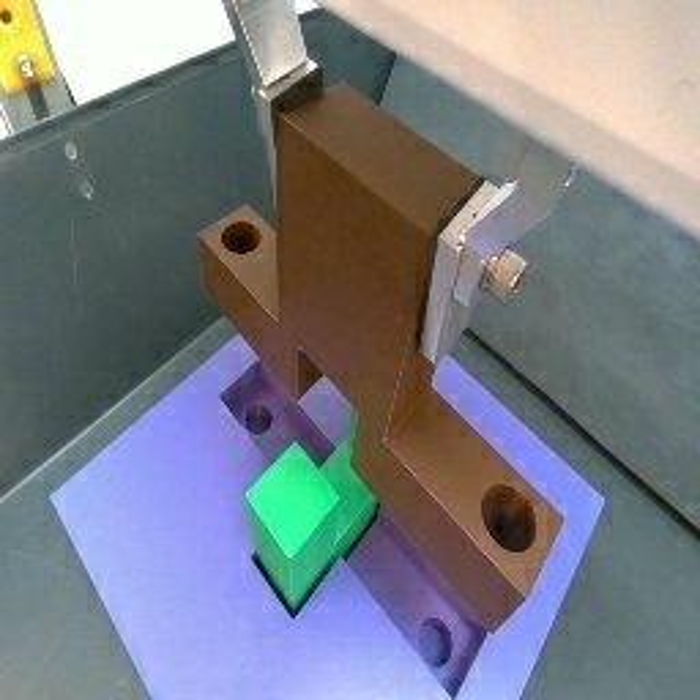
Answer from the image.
depth of the spot at (682,488): 31.0 centimeters
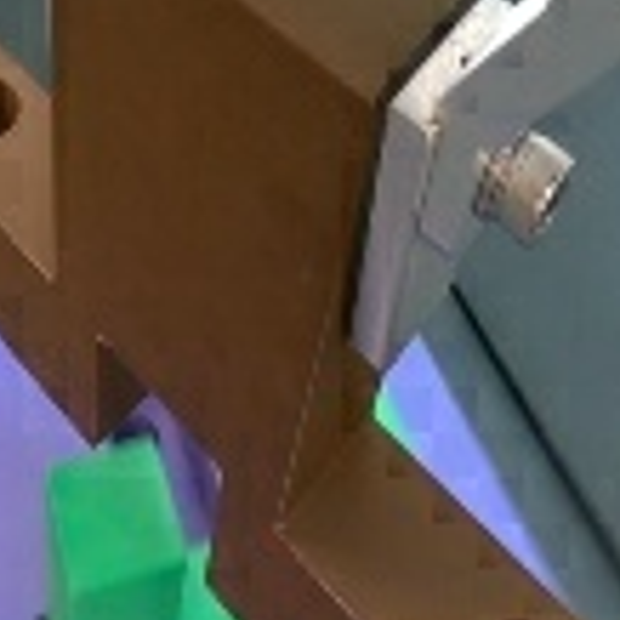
depth of the spot at (565,332): 42.7 centimeters
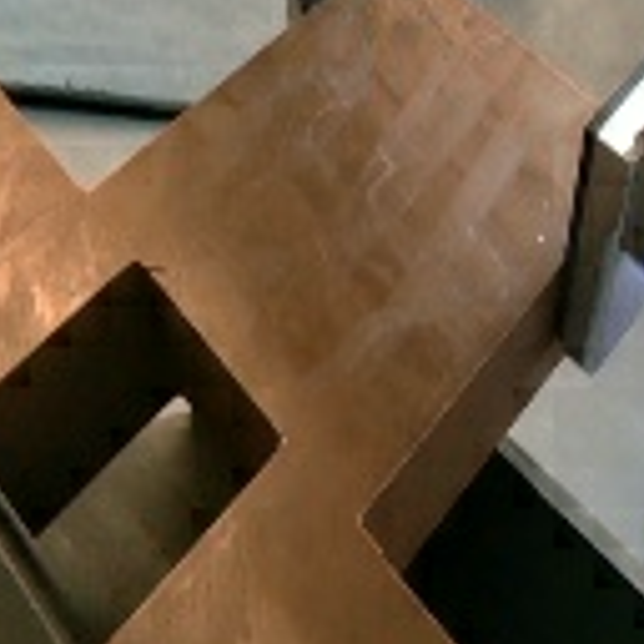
depth of the spot at (435,420): 10.9 centimeters
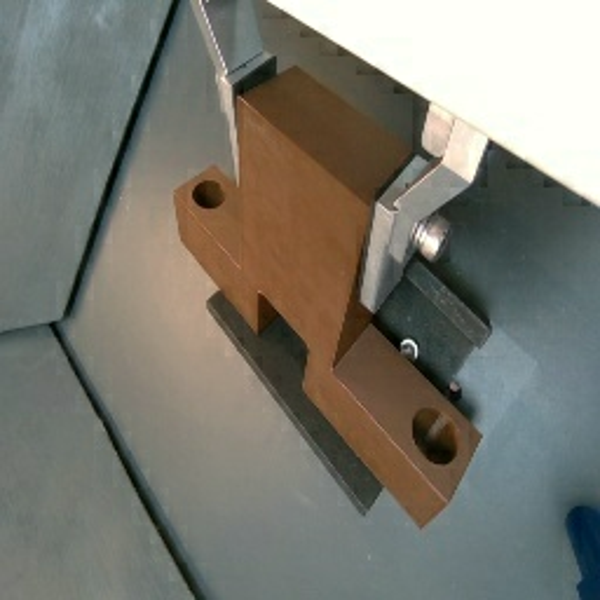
depth of the spot at (172,132): 27.3 centimeters
